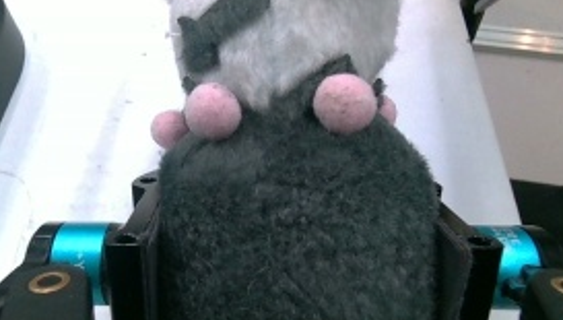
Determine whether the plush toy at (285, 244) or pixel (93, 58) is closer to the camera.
the plush toy at (285, 244)
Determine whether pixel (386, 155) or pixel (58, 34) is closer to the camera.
pixel (386, 155)
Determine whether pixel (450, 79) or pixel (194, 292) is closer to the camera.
pixel (194, 292)
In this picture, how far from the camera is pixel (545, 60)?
140 centimeters
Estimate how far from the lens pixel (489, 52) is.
141 centimeters
